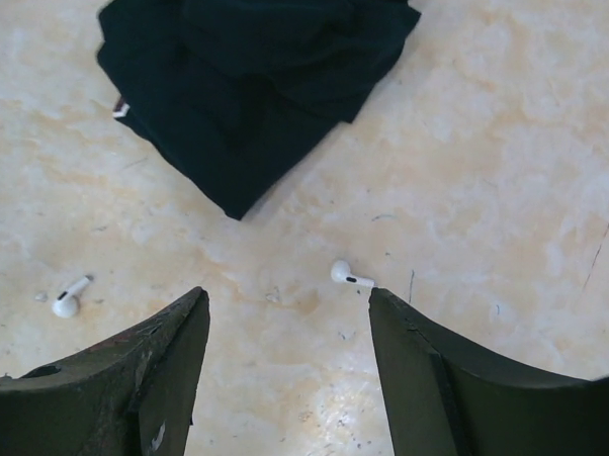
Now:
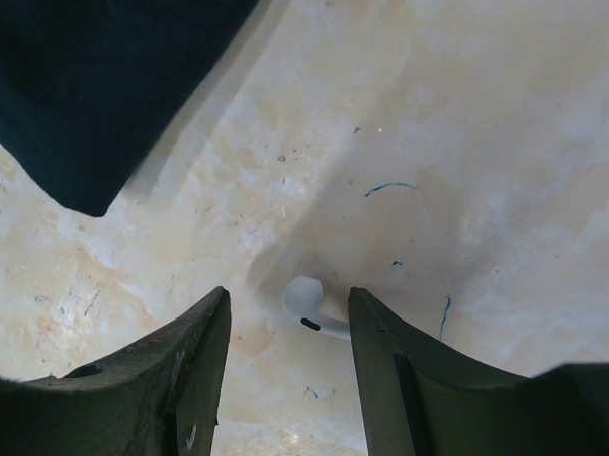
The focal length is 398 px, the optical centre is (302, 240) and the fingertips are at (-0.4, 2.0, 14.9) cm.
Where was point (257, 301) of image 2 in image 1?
[312, 278]
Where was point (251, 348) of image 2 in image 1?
[305, 309]
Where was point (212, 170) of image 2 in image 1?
[293, 206]
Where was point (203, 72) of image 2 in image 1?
[303, 155]
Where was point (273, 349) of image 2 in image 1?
[319, 308]
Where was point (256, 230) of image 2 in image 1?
[315, 237]
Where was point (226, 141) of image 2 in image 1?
[303, 192]
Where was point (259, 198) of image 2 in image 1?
[318, 221]
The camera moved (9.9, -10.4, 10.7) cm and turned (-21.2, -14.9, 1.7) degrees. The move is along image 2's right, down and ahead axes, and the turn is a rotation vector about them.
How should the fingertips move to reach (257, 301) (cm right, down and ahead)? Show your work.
In image 1: (312, 278)
Lens distortion: small
Corrected for the turn = (312, 278) rotated by (21.2, 14.9, -1.7) degrees = (421, 123)
Parallax in y = 123 − 301 = -178 px
Pixels from centre = 123 − 240 = -117 px
Depth = (focal length × move down − pixels from centre × move ahead) / parallax = (398 × (-10.4) − (-117) × 10.7) / (-178) = (-4139.2 − (-1251.9)) / (-178) = -2887.3 / (-178) = 16.2 cm
Right of the camera = (x − centre x) × depth / focal length = (257 − 302) × 16.2 / 398 = -1.8 cm
Down from the camera = (y − centre y) × depth / focal length = (301 − 240) × 16.2 / 398 = 2.5 cm
Offset = (right, down, depth) − fingertips = (-1.8, 2.5, 16.2) − (-0.4, 2.0, 14.9) = (-1.4, 0.5, 1.3) cm
Between the fingers? maybe
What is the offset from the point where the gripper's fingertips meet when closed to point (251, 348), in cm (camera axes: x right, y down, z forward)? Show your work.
In image 1: (305, 309)
Lens distortion: small
Corrected for the turn = (305, 309) rotated by (21.2, 14.9, -1.7) degrees = (413, 157)
Parallax in y = 157 − 348 = -191 px
Pixels from centre = 157 − 240 = -83 px
Depth = (focal length × move down − pixels from centre × move ahead) / parallax = (398 × (-10.4) − (-83) × 10.7) / (-191) = (-4139.2 − (-888.1)) / (-191) = -3251.1 / (-191) = 17.0 cm
Right of the camera = (x − centre x) × depth / focal length = (251 − 302) × 17.0 / 398 = -2.2 cm
Down from the camera = (y − centre y) × depth / focal length = (348 − 240) × 17.0 / 398 = 4.6 cm
Offset = (right, down, depth) − fingertips = (-2.2, 4.6, 17.0) − (-0.4, 2.0, 14.9) = (-1.8, 2.6, 2.1) cm
Between the fingers? no
